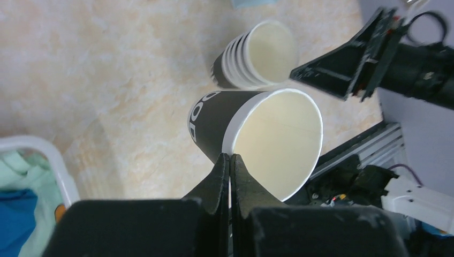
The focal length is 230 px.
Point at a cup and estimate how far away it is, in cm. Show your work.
Location: (260, 53)
Edge pixels: (240, 36), (270, 85)
Size in pixels = √((270 - 240)² + (85 - 36)²) = 57 px
Actual size ≈ 8.1 cm
Depth = focal length · actual size / size in pixels = 230 · 8.1 / 57 = 32.7 cm
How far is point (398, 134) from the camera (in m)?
0.733
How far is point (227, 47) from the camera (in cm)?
36.0
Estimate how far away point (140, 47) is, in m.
0.411
